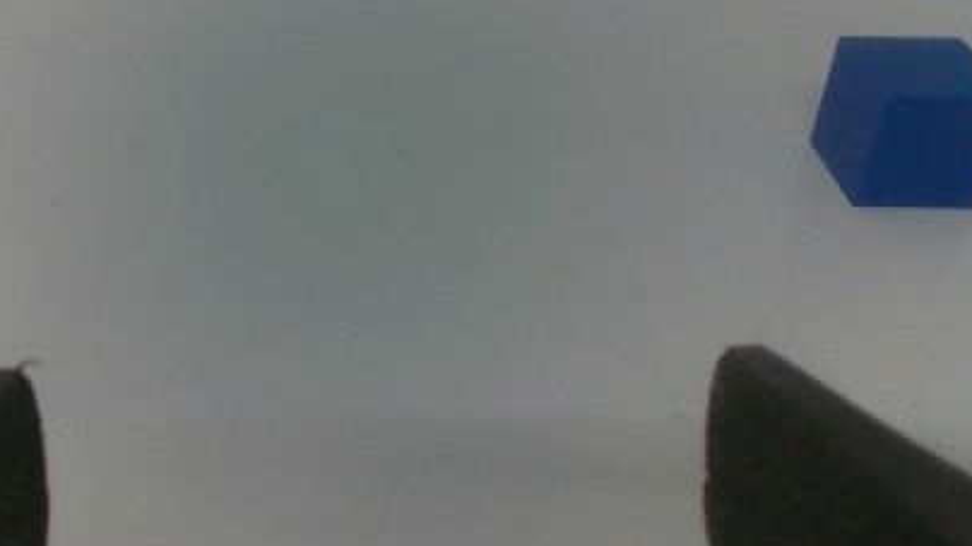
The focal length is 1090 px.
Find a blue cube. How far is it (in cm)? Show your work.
Location: (913, 121)
Opposite edges: (915, 37), (915, 208)
Size in the image = 208 − 37 = 171 px
Physical size ≈ 6.8 cm
Depth = focal length × physical size / size in the image = 1090 × 6.8 / 171 = 43.3 cm
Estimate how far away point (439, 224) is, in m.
0.42
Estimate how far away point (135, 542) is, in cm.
29.2
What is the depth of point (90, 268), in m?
0.39
